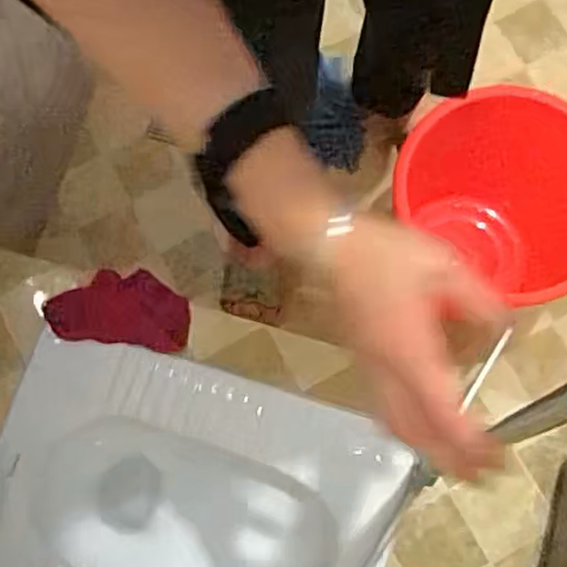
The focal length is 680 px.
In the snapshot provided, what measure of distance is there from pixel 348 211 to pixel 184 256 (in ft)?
2.673

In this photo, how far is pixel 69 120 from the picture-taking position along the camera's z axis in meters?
1.115

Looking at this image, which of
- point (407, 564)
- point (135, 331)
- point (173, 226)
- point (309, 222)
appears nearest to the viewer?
point (309, 222)

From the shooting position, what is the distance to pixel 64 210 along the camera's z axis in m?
1.134

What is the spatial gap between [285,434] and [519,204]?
1.460ft

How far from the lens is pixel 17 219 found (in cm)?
104.7

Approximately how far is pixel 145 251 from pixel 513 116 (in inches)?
23.74

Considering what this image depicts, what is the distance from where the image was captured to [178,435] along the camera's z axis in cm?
91.7

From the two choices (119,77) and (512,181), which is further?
(512,181)

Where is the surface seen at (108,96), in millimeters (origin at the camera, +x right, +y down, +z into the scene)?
(-295, -310, 1173)

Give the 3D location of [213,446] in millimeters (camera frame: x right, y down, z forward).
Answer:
(-96, 224, 917)

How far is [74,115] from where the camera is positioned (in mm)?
1124

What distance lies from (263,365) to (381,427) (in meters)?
0.182

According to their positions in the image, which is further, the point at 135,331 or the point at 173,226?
the point at 173,226

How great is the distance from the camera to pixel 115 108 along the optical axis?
117.6 cm

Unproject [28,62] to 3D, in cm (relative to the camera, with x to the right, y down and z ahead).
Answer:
(-35.1, -30.0, 96.5)

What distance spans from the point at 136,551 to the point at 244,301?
41.7 cm

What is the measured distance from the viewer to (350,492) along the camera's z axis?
0.879 meters

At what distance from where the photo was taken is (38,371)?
0.924 m

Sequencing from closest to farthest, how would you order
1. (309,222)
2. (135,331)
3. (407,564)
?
(309,222) < (407,564) < (135,331)

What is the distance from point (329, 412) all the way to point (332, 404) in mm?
12

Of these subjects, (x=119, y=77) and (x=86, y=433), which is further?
(x=86, y=433)

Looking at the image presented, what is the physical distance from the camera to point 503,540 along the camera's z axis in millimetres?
856
